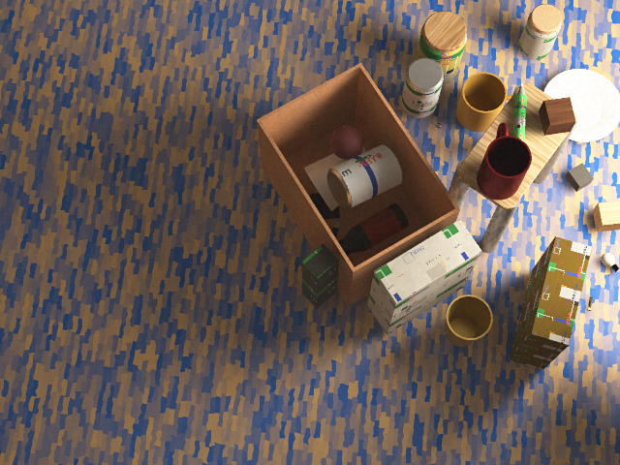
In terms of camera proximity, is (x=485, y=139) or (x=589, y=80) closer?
(x=485, y=139)

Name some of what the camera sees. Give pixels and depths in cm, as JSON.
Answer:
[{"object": "can", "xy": [364, 176], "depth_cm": 184.3}, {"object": "jar", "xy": [541, 31], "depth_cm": 199.3}]

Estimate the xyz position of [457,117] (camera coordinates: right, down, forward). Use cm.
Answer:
(27.2, -21.1, 205.8)

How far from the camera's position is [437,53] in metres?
1.967

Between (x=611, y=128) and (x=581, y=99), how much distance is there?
8.0cm

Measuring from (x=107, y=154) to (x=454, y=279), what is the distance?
2.223 feet

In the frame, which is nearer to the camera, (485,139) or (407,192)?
(485,139)

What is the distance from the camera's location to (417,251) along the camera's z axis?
1.751 meters

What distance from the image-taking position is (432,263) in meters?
1.746

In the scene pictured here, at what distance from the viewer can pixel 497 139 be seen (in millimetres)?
1676

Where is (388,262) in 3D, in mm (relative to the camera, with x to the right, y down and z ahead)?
(129, 48, 1821)

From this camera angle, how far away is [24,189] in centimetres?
201.9

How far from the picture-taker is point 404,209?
78.87 inches

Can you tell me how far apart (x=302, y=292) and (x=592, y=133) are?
607mm

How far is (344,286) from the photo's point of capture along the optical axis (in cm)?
188.4

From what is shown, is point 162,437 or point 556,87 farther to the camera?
point 556,87

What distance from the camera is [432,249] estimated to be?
68.99 inches

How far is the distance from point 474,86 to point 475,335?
45.8 centimetres
